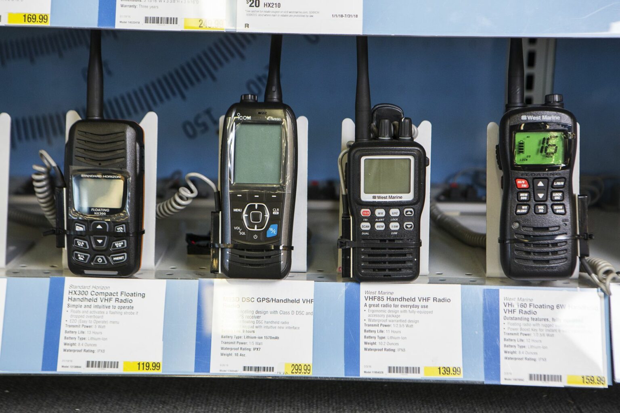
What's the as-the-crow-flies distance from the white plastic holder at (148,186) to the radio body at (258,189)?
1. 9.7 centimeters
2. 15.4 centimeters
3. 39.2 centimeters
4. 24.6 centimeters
1
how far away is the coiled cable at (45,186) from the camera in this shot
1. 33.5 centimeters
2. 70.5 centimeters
2
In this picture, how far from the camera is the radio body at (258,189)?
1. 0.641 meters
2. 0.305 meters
1
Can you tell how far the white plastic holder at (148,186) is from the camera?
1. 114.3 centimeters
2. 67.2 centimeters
2
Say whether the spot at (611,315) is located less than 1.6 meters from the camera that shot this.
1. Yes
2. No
1
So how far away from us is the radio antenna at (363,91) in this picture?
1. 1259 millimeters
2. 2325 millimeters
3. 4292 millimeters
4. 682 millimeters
4
